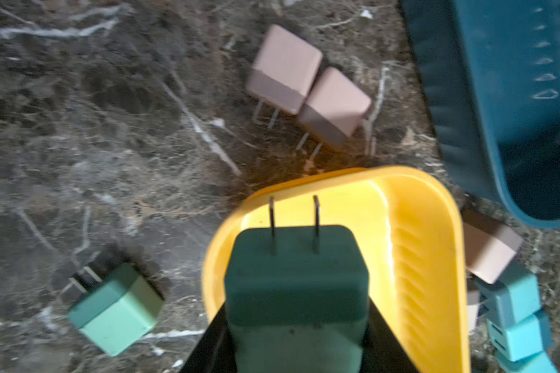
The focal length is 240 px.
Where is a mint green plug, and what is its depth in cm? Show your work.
Location: (114, 314)
Opposite edges: (96, 288), (140, 337)
Size in the image = √((140 − 96)² + (337 − 288)²) = 66 px
Real size ≈ 4.5 cm
Depth = focal length × real size / size in the image = 240 × 4.5 / 66 = 16.4 cm
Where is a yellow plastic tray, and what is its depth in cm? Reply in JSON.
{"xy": [398, 210], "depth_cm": 20.6}
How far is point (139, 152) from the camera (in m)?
0.182
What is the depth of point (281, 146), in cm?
19.7
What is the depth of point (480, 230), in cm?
20.8
